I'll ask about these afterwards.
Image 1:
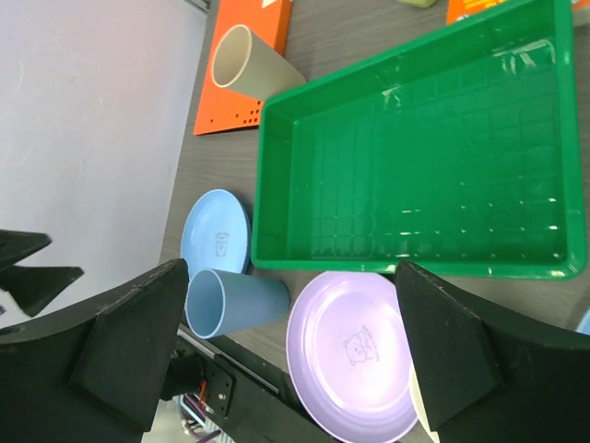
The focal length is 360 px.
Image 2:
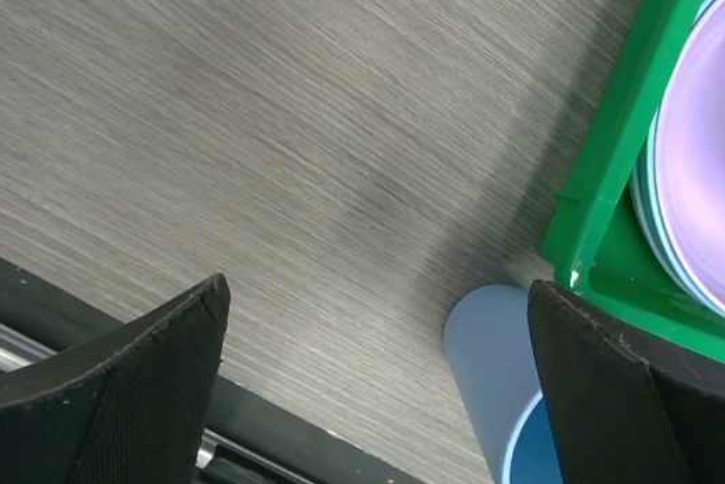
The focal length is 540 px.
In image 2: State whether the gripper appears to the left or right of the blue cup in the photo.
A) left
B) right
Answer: A
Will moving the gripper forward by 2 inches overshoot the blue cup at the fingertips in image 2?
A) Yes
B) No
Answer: A
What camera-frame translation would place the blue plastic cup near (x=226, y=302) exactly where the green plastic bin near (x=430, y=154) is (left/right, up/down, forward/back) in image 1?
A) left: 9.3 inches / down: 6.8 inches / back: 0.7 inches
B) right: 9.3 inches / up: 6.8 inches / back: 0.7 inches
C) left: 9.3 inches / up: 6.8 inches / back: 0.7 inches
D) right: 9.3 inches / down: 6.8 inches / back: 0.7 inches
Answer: B
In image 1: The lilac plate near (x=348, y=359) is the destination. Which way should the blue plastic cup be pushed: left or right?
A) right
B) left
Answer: A
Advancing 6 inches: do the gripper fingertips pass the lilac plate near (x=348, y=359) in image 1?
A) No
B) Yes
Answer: B
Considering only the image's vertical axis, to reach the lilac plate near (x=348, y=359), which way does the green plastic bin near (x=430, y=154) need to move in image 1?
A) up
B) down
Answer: B
